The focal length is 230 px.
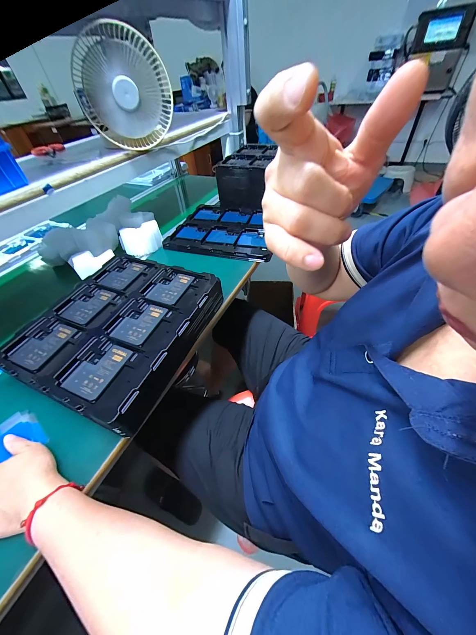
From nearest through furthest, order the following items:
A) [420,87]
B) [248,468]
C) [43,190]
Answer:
1. [420,87]
2. [248,468]
3. [43,190]

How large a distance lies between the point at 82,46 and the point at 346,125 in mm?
2397

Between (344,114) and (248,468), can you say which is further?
(344,114)

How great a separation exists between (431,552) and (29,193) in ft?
2.189

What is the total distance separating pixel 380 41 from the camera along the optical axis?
1.691 metres

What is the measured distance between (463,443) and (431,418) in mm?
16

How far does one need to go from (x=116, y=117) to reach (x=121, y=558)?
0.788 metres

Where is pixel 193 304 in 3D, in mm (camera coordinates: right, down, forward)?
(-85, -25, 440)

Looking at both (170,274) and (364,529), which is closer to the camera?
(364,529)

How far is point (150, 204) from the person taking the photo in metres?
1.001

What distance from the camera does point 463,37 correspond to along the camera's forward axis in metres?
1.584

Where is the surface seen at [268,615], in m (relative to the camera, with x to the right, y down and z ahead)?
(0.019, 0.181, 0.140)

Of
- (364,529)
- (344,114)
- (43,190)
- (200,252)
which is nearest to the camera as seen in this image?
(364,529)

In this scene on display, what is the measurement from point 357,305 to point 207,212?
0.688 meters

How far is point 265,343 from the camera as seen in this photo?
603 millimetres

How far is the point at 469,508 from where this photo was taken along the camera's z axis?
0.350 ft

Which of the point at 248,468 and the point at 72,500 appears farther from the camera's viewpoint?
the point at 248,468

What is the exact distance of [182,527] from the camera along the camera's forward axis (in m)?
0.793

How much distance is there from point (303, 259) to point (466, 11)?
2781 mm

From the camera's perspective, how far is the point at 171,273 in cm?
50.9

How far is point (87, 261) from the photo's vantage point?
0.547m

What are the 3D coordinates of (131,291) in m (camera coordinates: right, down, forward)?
(-0.215, -0.053, 0.467)

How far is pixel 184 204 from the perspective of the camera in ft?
3.637
